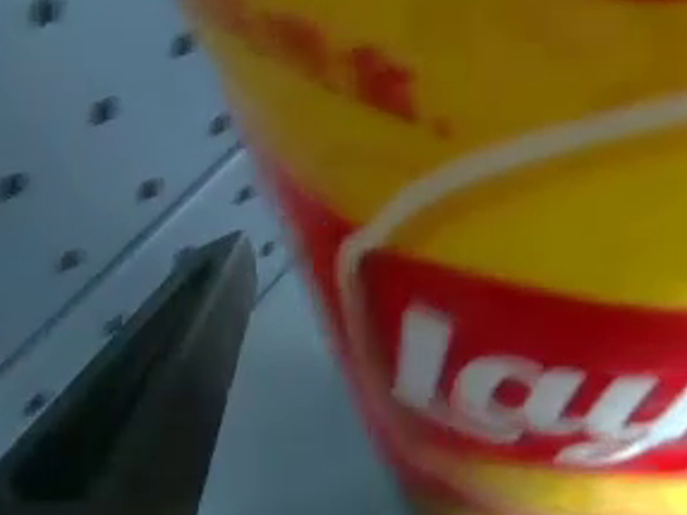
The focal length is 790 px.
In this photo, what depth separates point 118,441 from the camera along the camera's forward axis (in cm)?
8.8

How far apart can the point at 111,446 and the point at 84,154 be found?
0.122m

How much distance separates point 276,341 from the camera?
0.243 metres

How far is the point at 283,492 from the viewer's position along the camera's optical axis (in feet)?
0.718

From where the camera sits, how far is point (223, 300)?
11.2 cm

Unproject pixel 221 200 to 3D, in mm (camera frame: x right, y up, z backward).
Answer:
(-32, 16, -232)

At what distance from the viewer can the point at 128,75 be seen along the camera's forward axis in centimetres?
19.4

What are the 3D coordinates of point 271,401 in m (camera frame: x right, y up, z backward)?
(-0.019, -0.041, -0.233)

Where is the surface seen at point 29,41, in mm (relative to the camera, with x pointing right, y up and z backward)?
(-61, 43, -176)

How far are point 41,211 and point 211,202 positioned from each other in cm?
4.6

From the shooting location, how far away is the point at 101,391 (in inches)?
3.68

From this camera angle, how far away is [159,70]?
0.199 meters

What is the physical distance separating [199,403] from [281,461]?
0.409 ft

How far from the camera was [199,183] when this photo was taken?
0.224 m

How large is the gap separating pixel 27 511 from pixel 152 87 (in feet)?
0.449

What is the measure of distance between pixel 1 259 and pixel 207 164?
54 mm

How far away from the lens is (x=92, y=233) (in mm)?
209

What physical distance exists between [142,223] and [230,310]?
110 millimetres
